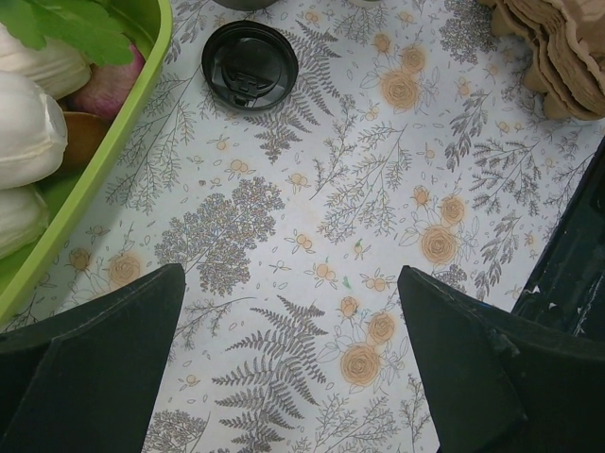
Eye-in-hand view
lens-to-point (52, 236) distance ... 25 cm
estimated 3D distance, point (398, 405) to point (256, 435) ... 14 cm
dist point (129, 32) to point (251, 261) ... 25 cm
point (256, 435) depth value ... 34 cm
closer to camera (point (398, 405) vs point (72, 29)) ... point (72, 29)
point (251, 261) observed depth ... 35 cm
